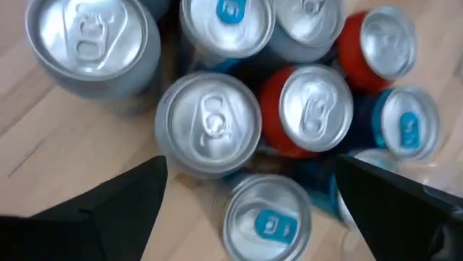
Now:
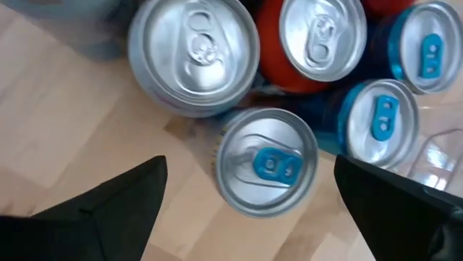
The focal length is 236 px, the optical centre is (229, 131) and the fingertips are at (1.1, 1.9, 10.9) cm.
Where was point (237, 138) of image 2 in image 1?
[242, 201]
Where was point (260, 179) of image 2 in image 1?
[261, 238]
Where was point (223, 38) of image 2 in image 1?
[233, 117]
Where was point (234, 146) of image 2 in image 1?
[239, 209]
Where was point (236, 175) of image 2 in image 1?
[240, 234]
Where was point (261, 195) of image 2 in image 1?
[262, 253]
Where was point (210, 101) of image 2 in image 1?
[218, 168]
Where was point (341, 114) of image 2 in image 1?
[333, 179]
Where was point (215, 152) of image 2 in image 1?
[223, 214]
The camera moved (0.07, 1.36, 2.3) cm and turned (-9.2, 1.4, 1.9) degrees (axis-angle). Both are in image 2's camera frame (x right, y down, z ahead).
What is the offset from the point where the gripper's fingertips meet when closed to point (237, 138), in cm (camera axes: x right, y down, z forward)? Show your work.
Same point in image 1: (242, 201)
Lens distortion: small
Without the rotation = (242, 201) rotated by (9.2, -1.4, -1.9) degrees = (237, 161)
Disparity in y = 161 - 138 = 23 px
Pixels from centre = 161 - 131 = 30 px
Depth = (focal length * move down - pixels from centre * move ahead) / disparity = (236 * 1.36 - 30 * 2.3) / 23 = (320.96 - 69) / 23 = 251.96 / 23 = 11.0 cm
Right of the camera = (x - centre x) * depth / focal length = (237 - 229) * 11.0 / 236 = 0.4 cm
Down from the camera = (y - centre y) * depth / focal length = (138 - 131) * 11.0 / 236 = 0.3 cm
Offset = (right, down, depth) - fingertips = (0.4, 0.3, 11.0) - (1.1, 1.9, 10.9) = (-0.7, -1.6, 0.1) cm
Between the fingers? maybe
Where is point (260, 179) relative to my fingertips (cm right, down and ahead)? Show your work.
Same point in image 1: (261, 238)
Lens distortion: small
Without the rotation = (261, 238) rotated by (9.2, -1.4, -1.9) degrees = (256, 194)
Disparity in y = 194 - 179 = 15 px
Pixels from centre = 194 - 131 = 63 px
Depth = (focal length * move down - pixels from centre * move ahead) / disparity = (236 * 1.36 - 63 * 2.3) / 15 = (320.96 - 144.9) / 15 = 176.06 / 15 = 11.7 cm
Right of the camera = (x - centre x) * depth / focal length = (260 - 229) * 11.7 / 236 = 1.5 cm
Down from the camera = (y - centre y) * depth / focal length = (179 - 131) * 11.7 / 236 = 2.4 cm
Offset = (right, down, depth) - fingertips = (1.5, 2.4, 11.7) - (1.1, 1.9, 10.9) = (0.4, 0.5, 0.8) cm
Between the fingers? maybe
